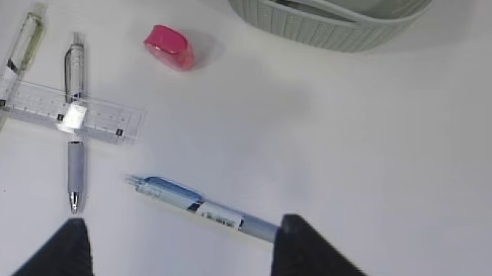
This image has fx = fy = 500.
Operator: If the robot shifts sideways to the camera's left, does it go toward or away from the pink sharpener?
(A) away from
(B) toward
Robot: (B)
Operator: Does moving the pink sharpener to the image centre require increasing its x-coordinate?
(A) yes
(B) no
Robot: (A)
